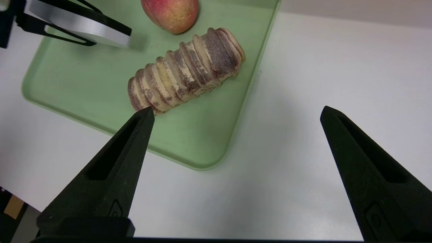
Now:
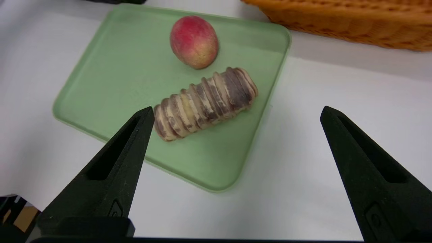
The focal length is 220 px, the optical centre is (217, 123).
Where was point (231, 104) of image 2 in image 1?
[213, 70]
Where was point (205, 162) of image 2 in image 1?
[189, 138]
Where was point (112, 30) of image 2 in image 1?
out of view
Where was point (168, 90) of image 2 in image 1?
[145, 61]
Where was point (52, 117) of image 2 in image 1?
[23, 99]
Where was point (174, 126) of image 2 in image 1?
[152, 99]
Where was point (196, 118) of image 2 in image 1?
[175, 89]
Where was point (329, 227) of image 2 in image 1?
[327, 202]
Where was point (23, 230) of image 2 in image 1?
[14, 217]
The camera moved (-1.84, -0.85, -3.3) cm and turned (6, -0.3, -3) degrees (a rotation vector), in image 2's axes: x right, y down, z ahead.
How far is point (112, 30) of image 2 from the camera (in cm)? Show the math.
Match in image 1: out of view, so can't triangulate
Depth ≈ 44.5 cm
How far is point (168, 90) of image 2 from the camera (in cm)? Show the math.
Match in image 1: (145, 61)
Lens distortion: small
Without the rotation = (145, 61) rotated by (-6, 0.3, 3) degrees = (151, 82)
Disparity in x = 151 − 168 = -17 px
Pixels from centre = 151 − 217 = -66 px
Depth = (focal length × move right − pixels from centre × move ahead) / disparity = (220 × (-1.84) − (-66) × (-3.3)) / (-17) = (-404.8 − 217.8) / (-17) = -622.6 / (-17) = 36.6 cm
